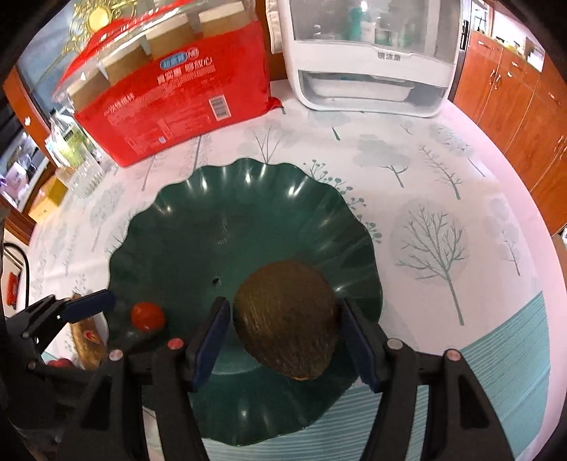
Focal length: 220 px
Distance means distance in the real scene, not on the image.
- How far is the spot at pixel (x=287, y=355) to the spot at pixel (x=307, y=309)?
- Somewhere around 2.4 cm.
- How far is the spot at pixel (x=154, y=272) to the spot at pixel (x=297, y=257)?
- Somewhere around 13.4 cm.
- How far is the spot at pixel (x=327, y=427) to the spot at pixel (x=166, y=262)?
- Somewhere around 19.5 cm.
- How far back from the lens is the spot at pixel (x=154, y=272)?
- It's 17.6 cm away.
- what depth is the spot at pixel (x=166, y=262) at
- Maybe 18.0 cm.
